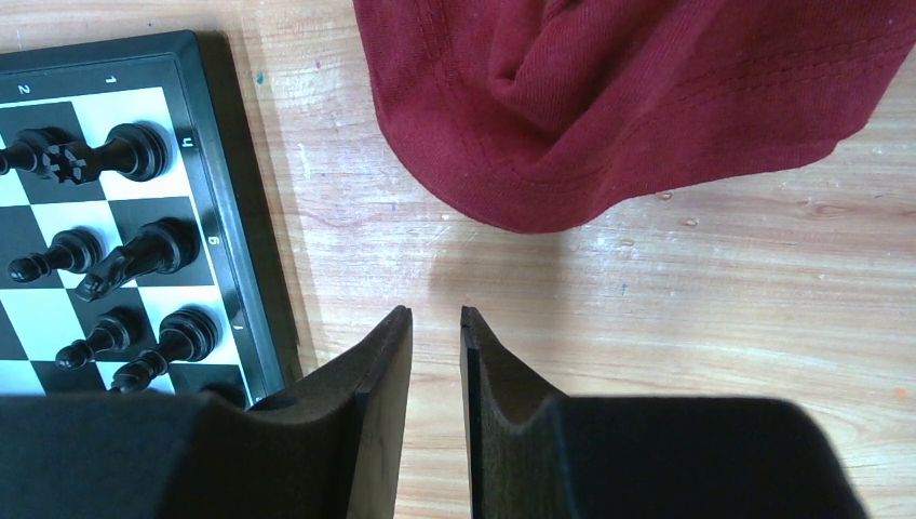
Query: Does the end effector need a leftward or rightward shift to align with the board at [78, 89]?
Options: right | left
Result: left
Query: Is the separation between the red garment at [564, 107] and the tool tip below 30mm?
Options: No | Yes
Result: No
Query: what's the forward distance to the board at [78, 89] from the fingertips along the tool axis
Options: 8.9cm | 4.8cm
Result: 4.8cm
